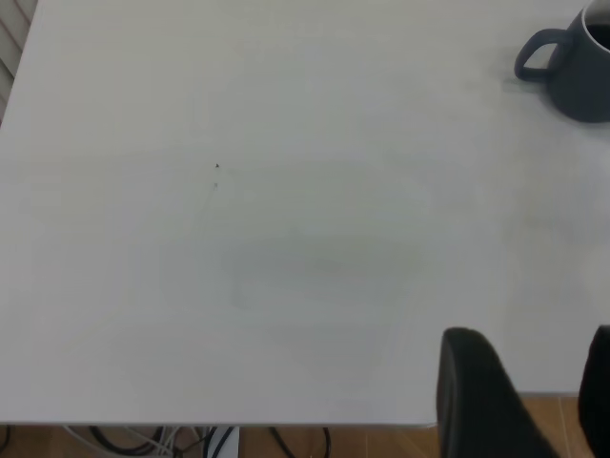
> What's the camera depth reading for the grey cup located at (x=572, y=62) (centimetres)? Digits only.
51.7
> Can you tell how far point (x=30, y=256) is from the camera (centimetres)? Digits only.
50.6
> Are the camera and point (x=69, y=131) more than 44 cm apart? Write 1 for yes and 0 for no.
1
> Depth reading at point (x=95, y=131) (centimetres)? Digits only.
55.9
